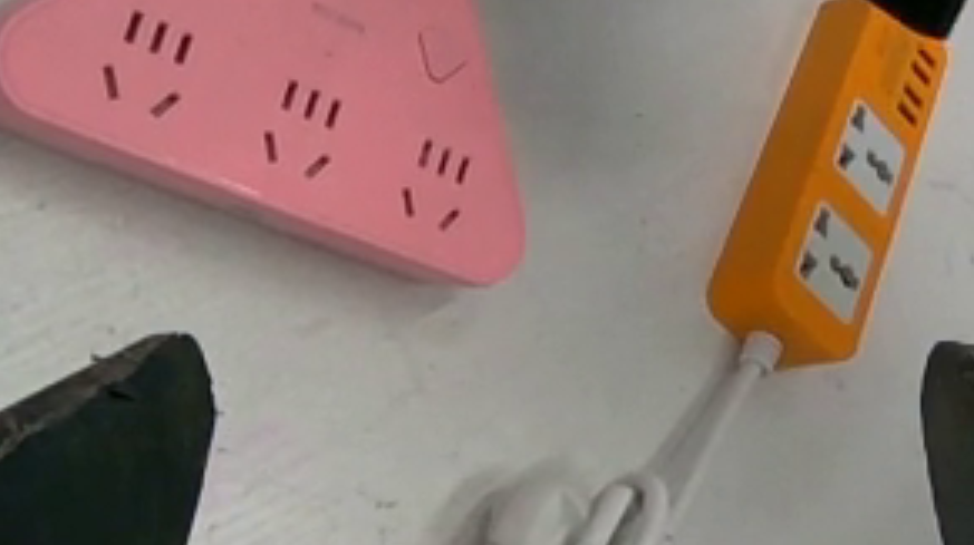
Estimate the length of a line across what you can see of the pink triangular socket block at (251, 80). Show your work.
Actual span ≈ 12.3 cm
Edges: (15, 131), (480, 31)
Span in pixels = √((480 − 15)² + (131 − 31)²) = 476 px
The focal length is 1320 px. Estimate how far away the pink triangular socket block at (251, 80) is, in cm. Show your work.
Depth = focal length × actual span / span in pixels = 1320 × 12.3 / 476 = 34.1 cm
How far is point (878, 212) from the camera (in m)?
0.492
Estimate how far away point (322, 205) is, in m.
0.336
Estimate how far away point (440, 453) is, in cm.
38.2
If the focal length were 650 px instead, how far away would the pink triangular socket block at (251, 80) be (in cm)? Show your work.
Depth = focal length × actual span / span in pixels = 650 × 12.3 / 476 = 16.8 cm
